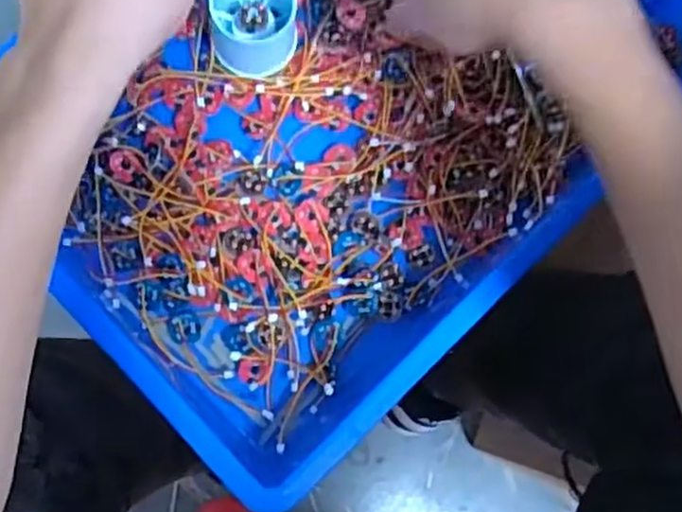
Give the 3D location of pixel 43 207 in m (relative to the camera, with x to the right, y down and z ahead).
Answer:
(-0.116, -0.019, 0.288)

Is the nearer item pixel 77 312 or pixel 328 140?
pixel 77 312

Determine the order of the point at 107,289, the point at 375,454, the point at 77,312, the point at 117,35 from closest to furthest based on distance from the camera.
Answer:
the point at 117,35 → the point at 77,312 → the point at 107,289 → the point at 375,454

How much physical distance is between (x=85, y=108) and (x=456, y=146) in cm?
25.9

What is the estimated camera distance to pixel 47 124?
28.3 cm

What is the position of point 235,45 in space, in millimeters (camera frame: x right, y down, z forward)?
(-68, -135, 484)

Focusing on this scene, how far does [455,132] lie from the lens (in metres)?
0.48

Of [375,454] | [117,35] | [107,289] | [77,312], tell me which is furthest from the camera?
[375,454]

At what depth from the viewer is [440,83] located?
0.49 meters

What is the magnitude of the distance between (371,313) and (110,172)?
0.19 metres

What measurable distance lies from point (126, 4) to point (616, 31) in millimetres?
192

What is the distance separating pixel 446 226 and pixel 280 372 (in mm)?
142

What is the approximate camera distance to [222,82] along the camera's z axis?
48.8 cm

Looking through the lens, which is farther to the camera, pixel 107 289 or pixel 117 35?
pixel 107 289

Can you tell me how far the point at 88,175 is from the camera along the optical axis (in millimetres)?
461

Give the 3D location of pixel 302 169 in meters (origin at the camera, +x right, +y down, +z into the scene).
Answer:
(-0.025, -0.056, 0.487)

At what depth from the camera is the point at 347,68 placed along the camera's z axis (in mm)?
497

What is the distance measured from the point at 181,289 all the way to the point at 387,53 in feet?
0.67

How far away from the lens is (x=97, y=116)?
30.3cm

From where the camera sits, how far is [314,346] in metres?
0.47

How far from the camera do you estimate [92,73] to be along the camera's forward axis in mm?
296

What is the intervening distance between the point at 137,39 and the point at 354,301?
0.746 ft

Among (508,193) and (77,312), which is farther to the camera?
(508,193)
